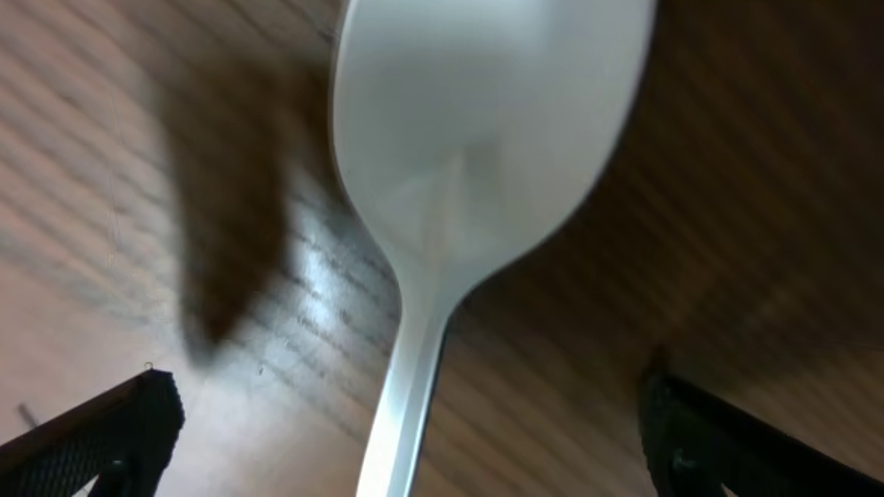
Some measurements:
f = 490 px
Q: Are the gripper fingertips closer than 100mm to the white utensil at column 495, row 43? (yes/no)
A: Yes
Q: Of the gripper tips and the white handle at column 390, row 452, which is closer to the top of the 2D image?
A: The gripper tips
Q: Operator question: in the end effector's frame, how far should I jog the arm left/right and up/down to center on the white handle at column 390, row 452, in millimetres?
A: Left 2mm; down 21mm
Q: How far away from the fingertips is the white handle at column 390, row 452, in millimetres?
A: 22mm
